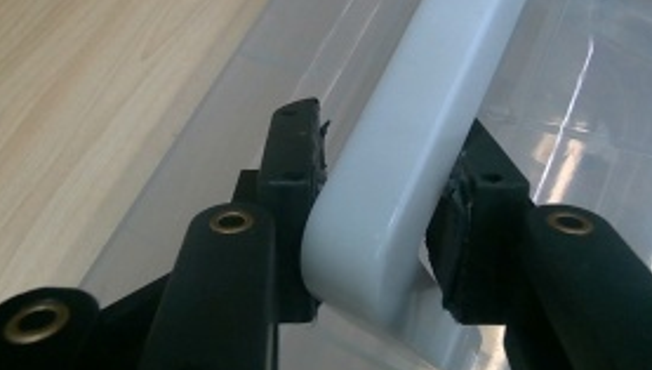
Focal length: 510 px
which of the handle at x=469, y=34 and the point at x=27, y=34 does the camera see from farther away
The point at x=27, y=34
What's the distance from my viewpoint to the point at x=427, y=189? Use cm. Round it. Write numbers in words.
Nine centimetres
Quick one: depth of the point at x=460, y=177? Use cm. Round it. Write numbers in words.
Nine centimetres
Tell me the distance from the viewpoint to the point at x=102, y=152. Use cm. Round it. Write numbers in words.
Thirty-three centimetres
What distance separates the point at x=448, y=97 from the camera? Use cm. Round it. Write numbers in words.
Nine centimetres
